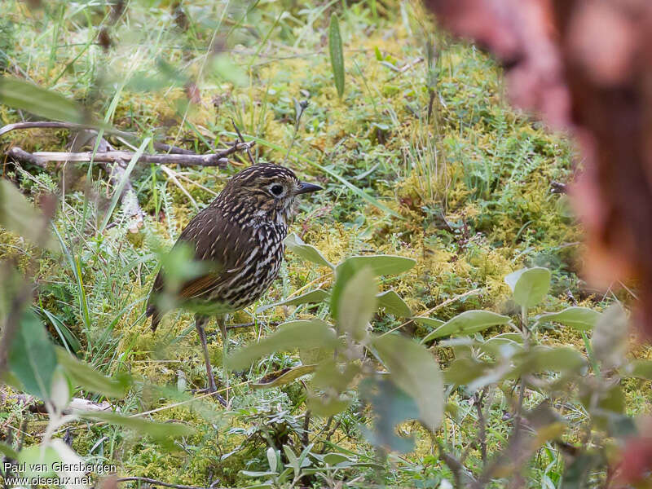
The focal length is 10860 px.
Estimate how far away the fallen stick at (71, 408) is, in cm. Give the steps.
Edges: (16, 402), (118, 408)
True size ≈ 6.4 cm
Size in pixels = √((118 − 16)² + (408 − 402)²) = 102 px
Distance = focal length × true size ÷ size in pixels = 10860 × 6.4 ÷ 102 = 681.4 cm
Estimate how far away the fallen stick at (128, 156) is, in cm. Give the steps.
Edges: (7, 153), (250, 149)
True size ≈ 15.5 cm
Size in pixels = √((250 − 7)² + (153 − 149)²) = 243 px
Distance = focal length × true size ÷ size in pixels = 10860 × 15.5 ÷ 243 = 692.7 cm
